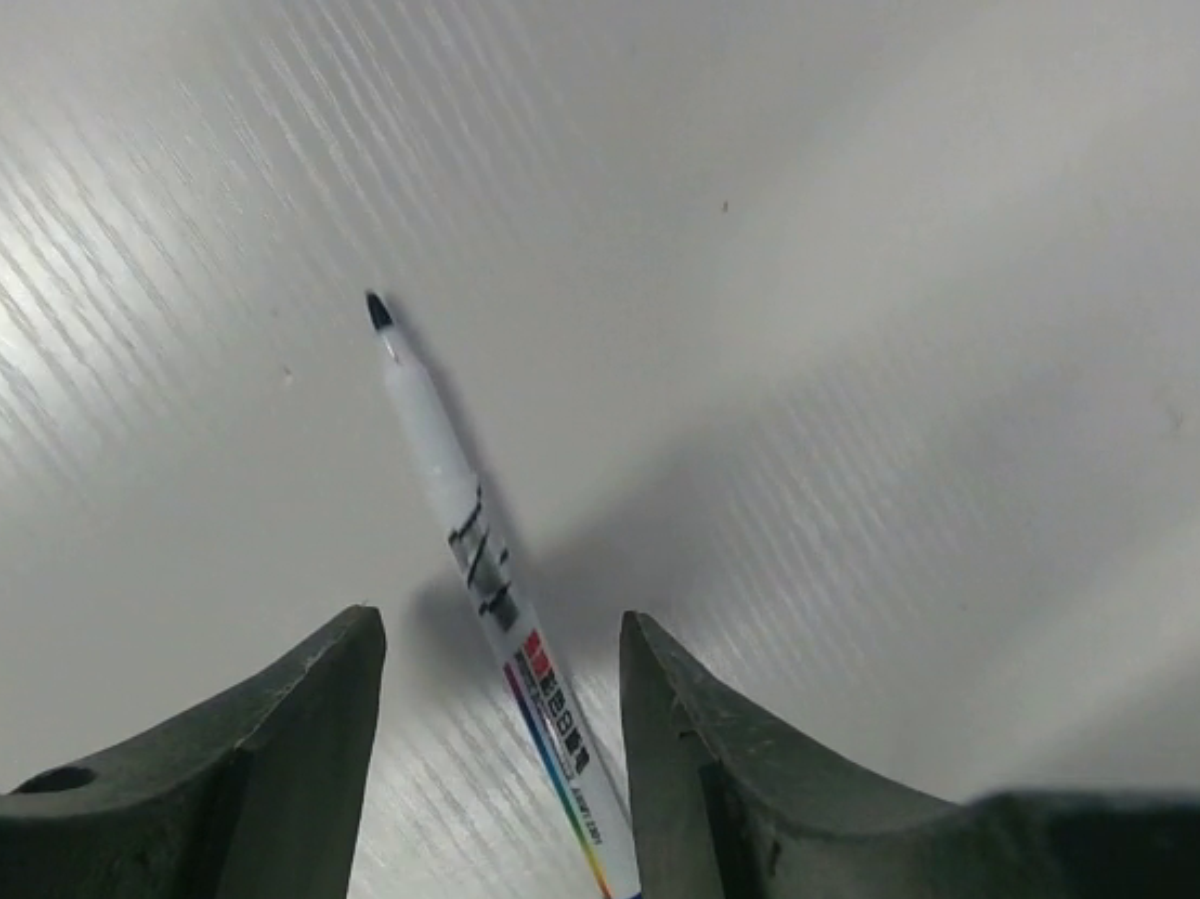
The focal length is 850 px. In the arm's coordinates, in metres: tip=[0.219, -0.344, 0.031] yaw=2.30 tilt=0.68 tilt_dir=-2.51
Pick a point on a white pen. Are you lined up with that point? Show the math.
White pen: at (544, 694)
Going straight down, the gripper lands at: (537, 615)
Error right in the image ≈ 0.001 m
Error up in the image ≈ -0.016 m
Image right, in the arm's axes = (cos(yaw), sin(yaw)) = (cos(2.30), sin(2.30)) = (-0.666, 0.746)
Image up, in the arm's axes = (-sin(yaw), cos(yaw)) = (-0.746, -0.666)
Move = error right · image right + error up · image up = 0.001 · (-0.666, 0.746) + (-0.016) · (-0.746, -0.666) = (0.011, 0.011) m
Target = tip + move = (0.219, -0.344) + (0.011, 0.011) = (0.230, -0.333) m
Length of the move = √(0.011² + 0.011²) = 0.016 m
Lined up (within 0.02 m)? 0.016 < 0.02, so yes
